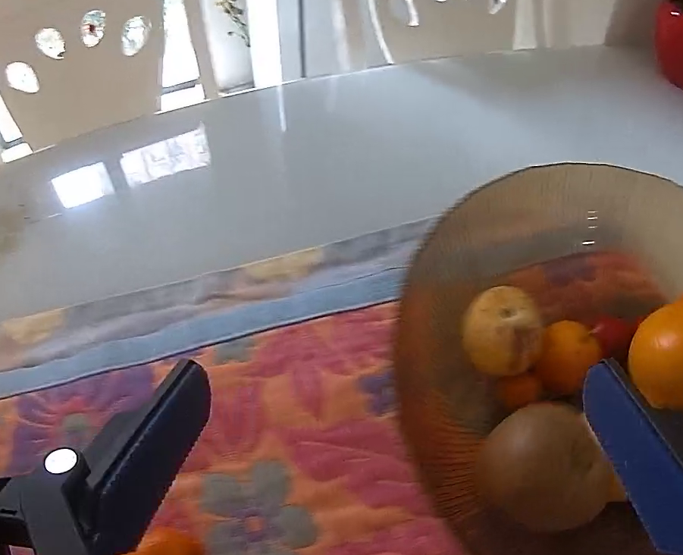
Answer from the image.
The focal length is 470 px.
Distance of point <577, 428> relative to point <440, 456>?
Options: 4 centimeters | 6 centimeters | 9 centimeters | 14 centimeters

6 centimeters

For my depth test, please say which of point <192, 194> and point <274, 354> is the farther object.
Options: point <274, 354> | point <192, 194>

point <192, 194>

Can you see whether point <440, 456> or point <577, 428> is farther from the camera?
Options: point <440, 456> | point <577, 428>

point <440, 456>

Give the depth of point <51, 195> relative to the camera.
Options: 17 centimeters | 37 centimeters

37 centimeters

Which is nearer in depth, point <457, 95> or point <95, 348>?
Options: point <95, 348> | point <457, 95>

point <95, 348>

